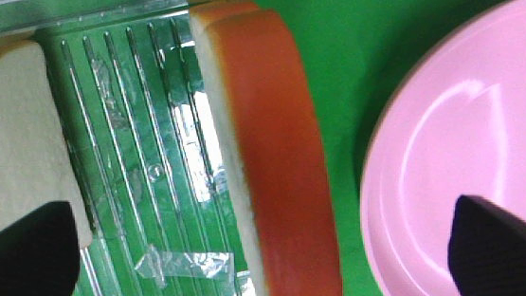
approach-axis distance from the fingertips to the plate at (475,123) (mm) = 124
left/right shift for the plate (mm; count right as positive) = 112
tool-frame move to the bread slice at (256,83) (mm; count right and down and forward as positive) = (-2, -39, 2)
